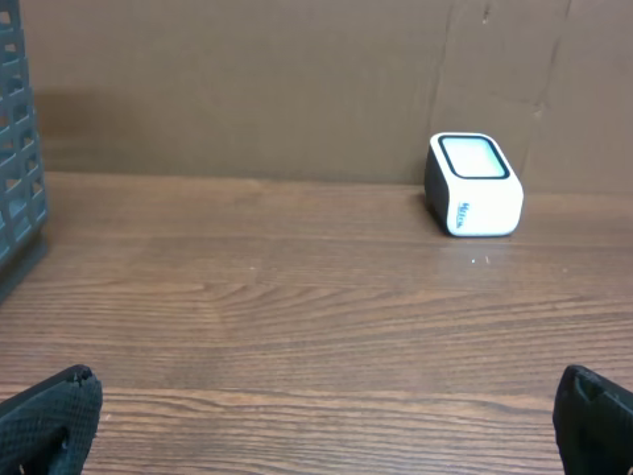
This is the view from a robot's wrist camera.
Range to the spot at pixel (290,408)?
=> Approximately 28.9 cm.
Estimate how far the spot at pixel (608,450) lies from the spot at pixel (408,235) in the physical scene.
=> That's roughly 43.5 cm.
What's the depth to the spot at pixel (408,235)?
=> Depth: 50.1 cm.
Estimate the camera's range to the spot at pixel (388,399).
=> 29.9 cm, roughly.
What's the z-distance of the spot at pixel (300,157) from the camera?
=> It's 62.6 cm away.
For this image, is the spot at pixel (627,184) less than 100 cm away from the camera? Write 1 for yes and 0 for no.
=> 1
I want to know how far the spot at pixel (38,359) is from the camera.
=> The depth is 31.5 cm.
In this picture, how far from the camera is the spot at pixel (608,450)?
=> The camera is 7.1 cm from the spot at pixel (608,450).
